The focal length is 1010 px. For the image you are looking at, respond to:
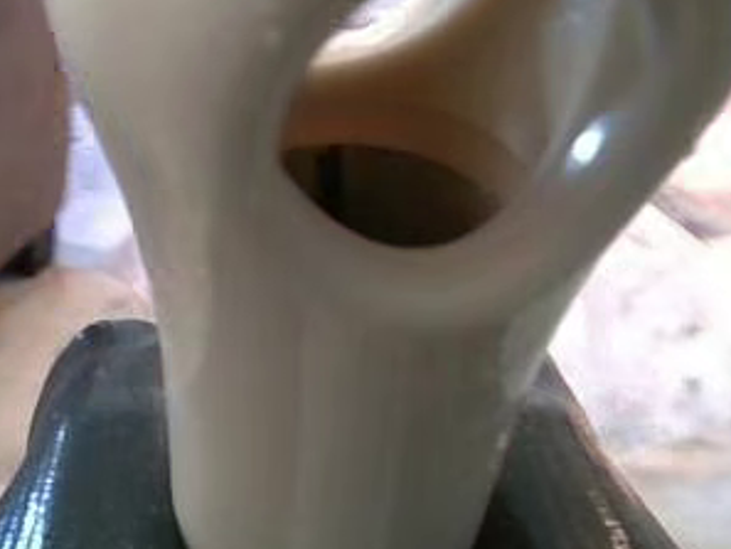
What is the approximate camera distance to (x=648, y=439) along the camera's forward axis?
1.17 metres

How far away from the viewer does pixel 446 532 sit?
65 millimetres

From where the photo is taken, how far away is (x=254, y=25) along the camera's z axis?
0.05 metres

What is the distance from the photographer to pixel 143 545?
2.49 inches

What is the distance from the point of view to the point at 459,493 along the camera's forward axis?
0.06 m

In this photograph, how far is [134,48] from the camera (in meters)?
0.06

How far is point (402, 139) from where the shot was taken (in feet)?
0.22

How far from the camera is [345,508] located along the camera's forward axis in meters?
0.06
